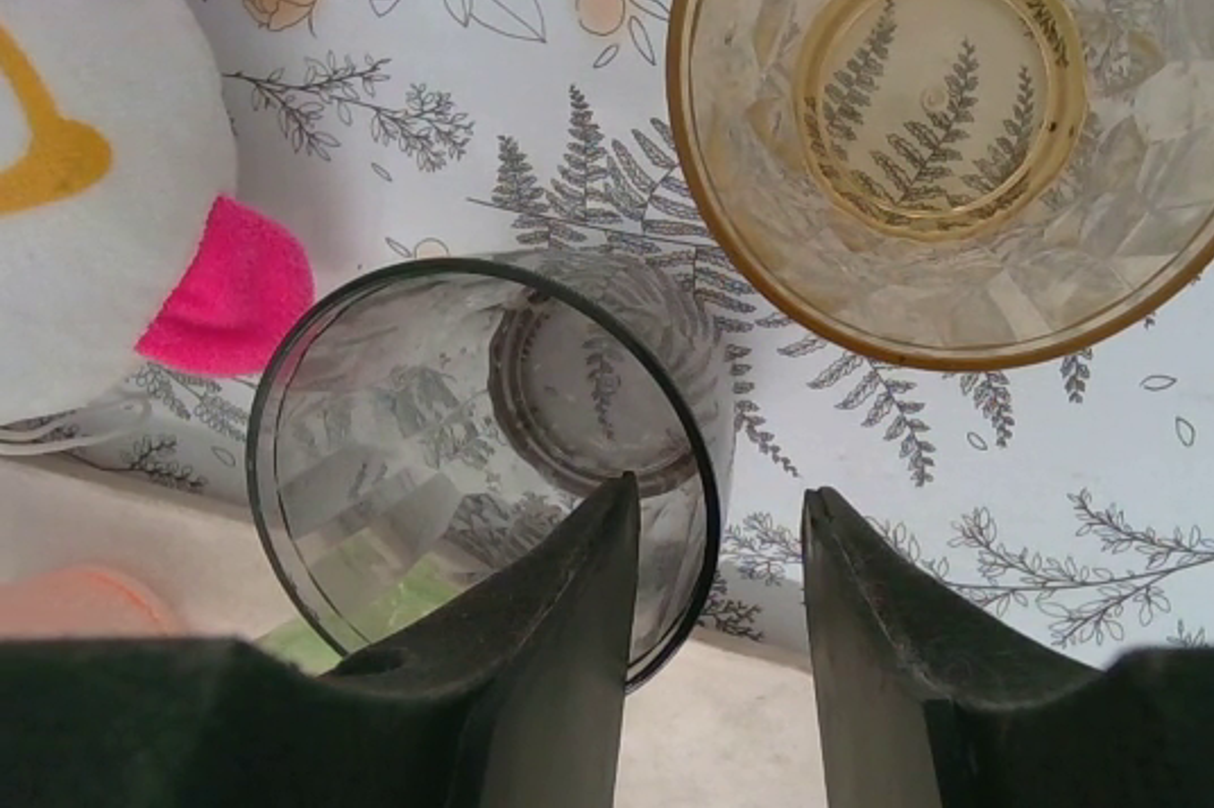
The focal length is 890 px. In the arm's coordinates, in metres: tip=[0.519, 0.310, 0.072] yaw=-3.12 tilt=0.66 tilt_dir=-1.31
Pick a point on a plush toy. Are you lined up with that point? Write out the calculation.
Plush toy: pixel (132, 261)
Where the gripper would land if it went straight down: (718, 502)
Error right in the image ≈ -0.110 m
Error up in the image ≈ 0.037 m
Image right, in the arm's axes = (cos(yaw), sin(yaw)) = (cos(-3.12), sin(-3.12)) = (-1.000, -0.022)
Image up, in the arm's axes = (-sin(yaw), cos(yaw)) = (0.022, -1.000)
Move = error right × image right + error up × image up = -0.110 × (-1.000, -0.022) + 0.037 × (0.022, -1.000) = (0.111, -0.035) m
Target = tip + move = (0.519, 0.310) + (0.111, -0.035) = (0.630, 0.275) m
Distance to move = √(0.111² + (-0.035)²) = 0.116 m
Lined up (within 0.02 m)? 0.116 ≥ 0.02, so no
